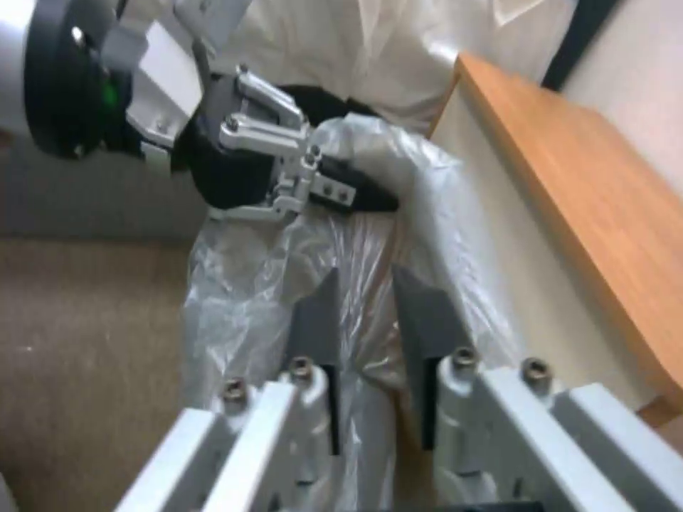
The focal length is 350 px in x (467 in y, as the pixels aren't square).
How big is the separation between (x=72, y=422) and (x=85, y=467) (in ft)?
0.189

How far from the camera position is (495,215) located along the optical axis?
405 mm

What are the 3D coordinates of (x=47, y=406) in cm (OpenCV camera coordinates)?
(-42.6, 16.3, 49.4)

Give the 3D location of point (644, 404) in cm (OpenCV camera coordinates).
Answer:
(23.2, 8.5, 26.2)

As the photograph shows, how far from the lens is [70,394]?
0.509 m

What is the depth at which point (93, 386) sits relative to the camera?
52.3cm

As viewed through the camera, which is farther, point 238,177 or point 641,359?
point 641,359

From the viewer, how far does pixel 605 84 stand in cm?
60.6

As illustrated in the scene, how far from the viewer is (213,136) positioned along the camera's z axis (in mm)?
191

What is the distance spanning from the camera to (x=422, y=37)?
524mm

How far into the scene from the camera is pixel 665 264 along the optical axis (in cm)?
33.8

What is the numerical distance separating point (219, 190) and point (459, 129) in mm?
365

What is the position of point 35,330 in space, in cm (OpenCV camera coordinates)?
(-48.5, 8.8, 54.0)

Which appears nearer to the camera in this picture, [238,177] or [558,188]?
[238,177]

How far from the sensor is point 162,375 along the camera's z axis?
558 millimetres

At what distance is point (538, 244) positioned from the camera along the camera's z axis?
353 millimetres

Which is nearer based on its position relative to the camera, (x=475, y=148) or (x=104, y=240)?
(x=475, y=148)

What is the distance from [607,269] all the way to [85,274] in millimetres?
745

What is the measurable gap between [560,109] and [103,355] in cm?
75.9

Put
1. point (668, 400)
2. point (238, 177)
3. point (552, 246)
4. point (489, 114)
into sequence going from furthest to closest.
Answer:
point (489, 114) > point (552, 246) > point (668, 400) > point (238, 177)

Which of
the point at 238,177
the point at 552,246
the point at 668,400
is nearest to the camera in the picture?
the point at 238,177

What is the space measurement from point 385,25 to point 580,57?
0.475 meters

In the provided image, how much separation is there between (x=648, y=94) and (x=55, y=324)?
3.249 feet
